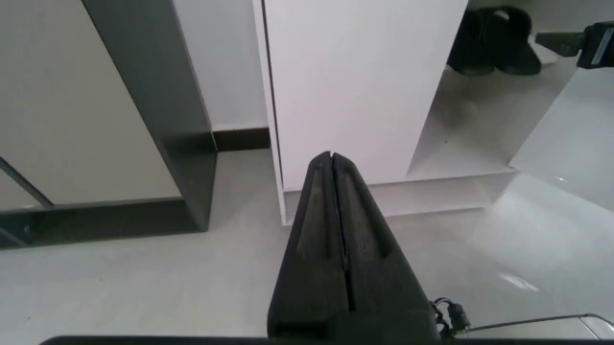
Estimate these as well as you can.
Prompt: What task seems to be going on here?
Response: Opening or closing a cabinet

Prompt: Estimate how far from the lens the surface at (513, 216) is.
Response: 0.719 m

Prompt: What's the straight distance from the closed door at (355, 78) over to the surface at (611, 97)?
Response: 0.388 m

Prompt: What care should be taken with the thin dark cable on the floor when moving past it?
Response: Avoid snagging it

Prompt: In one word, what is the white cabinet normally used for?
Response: Storage

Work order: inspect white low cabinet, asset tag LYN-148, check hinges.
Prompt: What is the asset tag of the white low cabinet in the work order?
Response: LYN-148

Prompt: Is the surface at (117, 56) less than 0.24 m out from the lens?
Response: Nope

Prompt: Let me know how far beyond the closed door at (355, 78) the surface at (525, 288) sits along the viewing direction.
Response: 0.174 m

